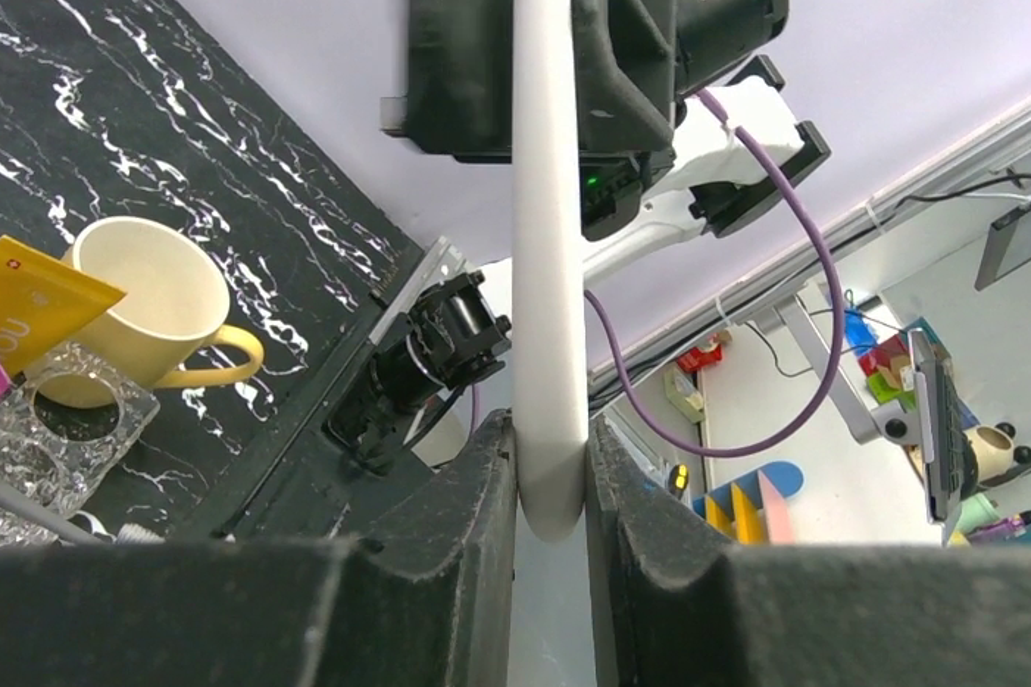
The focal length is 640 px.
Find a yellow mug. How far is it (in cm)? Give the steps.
Pixel: (166, 321)
Opposite edges: (122, 371), (202, 251)
Size in pixels = sqrt((202 - 122)^2 + (371 - 251)^2) = 144 px
True size: about 8.3 cm
Distance from the camera = focal length * true size / size in pixels = 640 * 8.3 / 144 = 36.9 cm
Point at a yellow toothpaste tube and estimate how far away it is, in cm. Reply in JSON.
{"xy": [33, 300], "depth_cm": 26.2}
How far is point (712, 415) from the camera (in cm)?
366.8
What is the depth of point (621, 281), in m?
0.84
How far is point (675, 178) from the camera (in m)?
0.39
